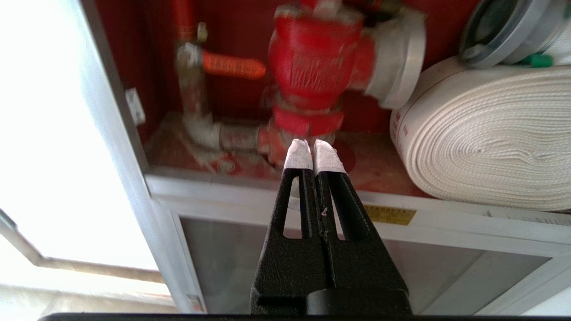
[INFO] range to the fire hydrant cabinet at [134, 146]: 14 in
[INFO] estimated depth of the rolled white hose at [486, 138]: 14 in
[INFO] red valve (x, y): [314, 67]
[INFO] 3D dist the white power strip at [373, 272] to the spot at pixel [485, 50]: not found
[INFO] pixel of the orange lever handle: [232, 67]
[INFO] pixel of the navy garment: not in this picture
